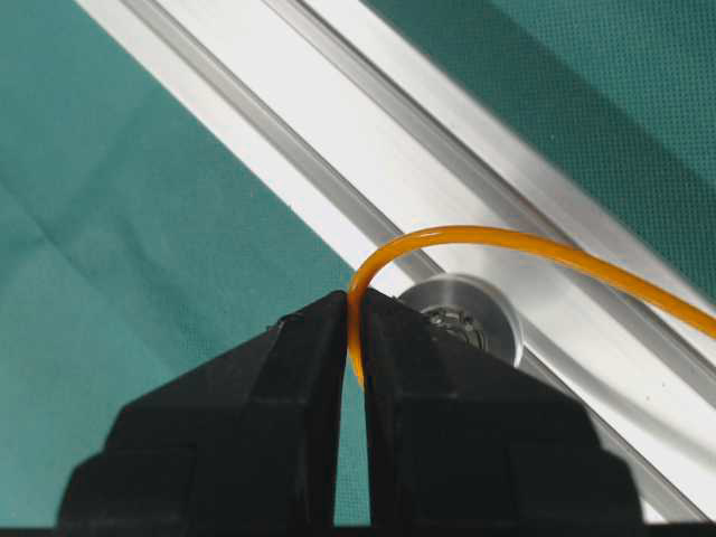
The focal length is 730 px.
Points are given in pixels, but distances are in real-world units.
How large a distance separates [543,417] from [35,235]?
25.0 centimetres

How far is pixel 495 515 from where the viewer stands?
0.221 ft

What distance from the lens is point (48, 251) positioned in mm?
281

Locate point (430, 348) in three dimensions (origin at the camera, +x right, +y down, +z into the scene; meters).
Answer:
(0.011, 0.010, 0.108)

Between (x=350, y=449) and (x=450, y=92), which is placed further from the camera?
(x=350, y=449)

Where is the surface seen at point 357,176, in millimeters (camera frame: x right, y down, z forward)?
(1, -29, 206)

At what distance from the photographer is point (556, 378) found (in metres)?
0.19

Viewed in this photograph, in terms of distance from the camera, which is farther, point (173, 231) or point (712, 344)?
point (173, 231)

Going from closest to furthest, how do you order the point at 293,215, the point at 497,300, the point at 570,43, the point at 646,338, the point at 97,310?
the point at 497,300
the point at 646,338
the point at 570,43
the point at 293,215
the point at 97,310

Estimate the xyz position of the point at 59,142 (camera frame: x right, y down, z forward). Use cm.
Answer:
(-11.0, -5.1, 27.2)

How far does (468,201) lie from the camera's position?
0.639ft

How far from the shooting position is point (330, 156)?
209mm

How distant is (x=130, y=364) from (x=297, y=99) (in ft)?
0.41

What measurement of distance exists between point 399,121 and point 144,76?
0.343 ft

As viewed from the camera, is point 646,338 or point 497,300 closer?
point 497,300

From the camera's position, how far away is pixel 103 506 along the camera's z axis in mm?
67

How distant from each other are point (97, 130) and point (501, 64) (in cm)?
14.7

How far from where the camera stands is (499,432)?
7.9cm

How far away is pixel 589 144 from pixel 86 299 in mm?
188

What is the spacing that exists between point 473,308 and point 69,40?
0.19 metres

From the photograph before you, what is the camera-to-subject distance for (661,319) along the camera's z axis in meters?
0.18

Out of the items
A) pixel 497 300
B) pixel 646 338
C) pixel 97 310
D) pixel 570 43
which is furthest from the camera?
pixel 97 310

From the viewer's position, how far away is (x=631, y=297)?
7.24 inches
